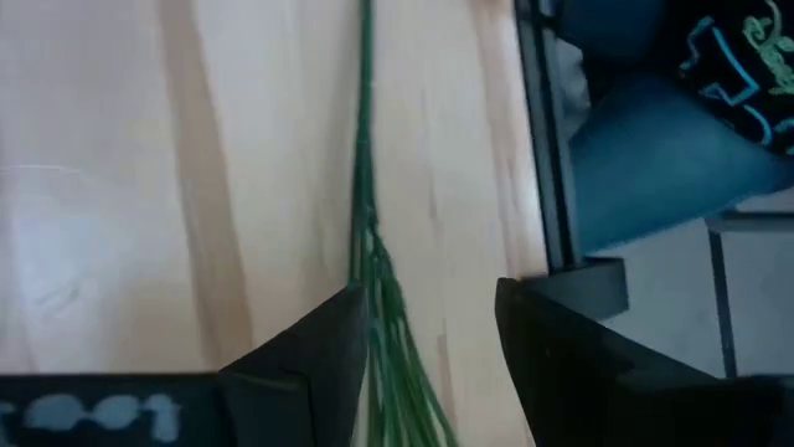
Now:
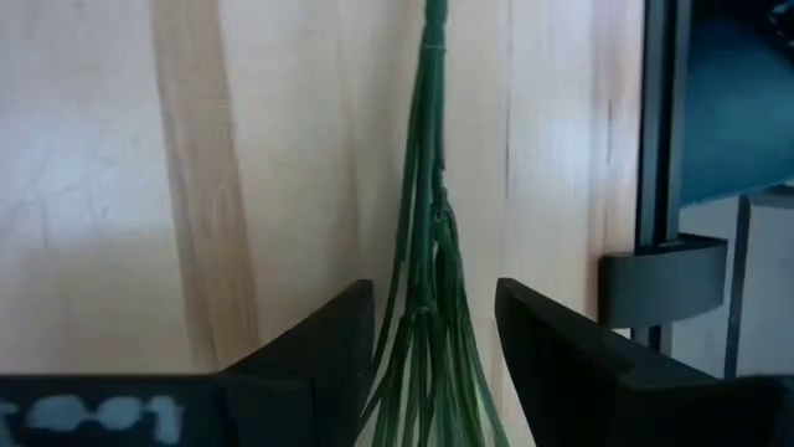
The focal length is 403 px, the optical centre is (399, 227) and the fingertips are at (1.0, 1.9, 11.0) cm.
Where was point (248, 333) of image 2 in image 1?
[245, 338]
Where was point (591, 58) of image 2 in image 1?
[488, 129]
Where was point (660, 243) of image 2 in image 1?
[568, 265]
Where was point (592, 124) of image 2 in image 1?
[497, 177]
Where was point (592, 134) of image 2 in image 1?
[498, 183]
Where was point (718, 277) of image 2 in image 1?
[620, 287]
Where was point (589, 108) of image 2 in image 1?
[493, 165]
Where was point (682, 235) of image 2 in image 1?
[588, 258]
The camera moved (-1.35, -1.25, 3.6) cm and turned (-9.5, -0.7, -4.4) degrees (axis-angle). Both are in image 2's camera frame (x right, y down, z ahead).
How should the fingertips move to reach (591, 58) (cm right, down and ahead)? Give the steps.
Same point in image 1: (488, 129)
Lens distortion: small
With the camera's turn undone = (488, 129) rotated by (9.5, 0.7, 4.4) degrees = (509, 62)
Shift in x = 509 − 591 = -82 px
Pixels from centre = 509 − 399 = 110 px
Depth = (focal length × move right − pixels from centre × move ahead) ÷ shift = (403 × (-1.35) − 110 × 3.6) ÷ (-82) = (-544.05 − 396) ÷ (-82) = -940.05 ÷ (-82) = 11.5 cm
Right of the camera = (x − centre x) × depth ÷ focal length = (591 − 399) × 11.5 ÷ 403 = 5.5 cm
Down from the camera = (y − centre y) × depth ÷ focal length = (58 − 227) × 11.5 ÷ 403 = -4.8 cm
From the fingertips = (right, down, depth) − fingertips = (5.5, -4.8, 11.5) − (1.0, 1.9, 11.0) = (4.5, -6.7, 0.5) cm
Between the fingers? no
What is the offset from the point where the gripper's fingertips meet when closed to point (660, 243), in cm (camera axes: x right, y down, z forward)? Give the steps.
Same point in image 1: (568, 265)
Lens distortion: small
With the camera's turn undone = (568, 265) rotated by (9.5, 0.7, 4.4) degrees = (572, 211)
Shift in x = 572 − 660 = -88 px
Pixels from centre = 572 − 399 = 173 px
Depth = (focal length × move right − pixels from centre × move ahead) ÷ shift = (403 × (-1.35) − 173 × 3.6) ÷ (-88) = (-544.05 − 622.8) ÷ (-88) = -1166.85 ÷ (-88) = 13.3 cm
Right of the camera = (x − centre x) × depth ÷ focal length = (660 − 399) × 13.3 ÷ 403 = 8.6 cm
Down from the camera = (y − centre y) × depth ÷ focal length = (243 − 227) × 13.3 ÷ 403 = 0.5 cm
From the fingertips = (right, down, depth) − fingertips = (8.6, 0.5, 13.3) − (1.0, 1.9, 11.0) = (7.6, -1.4, 2.3) cm
Between the fingers? no
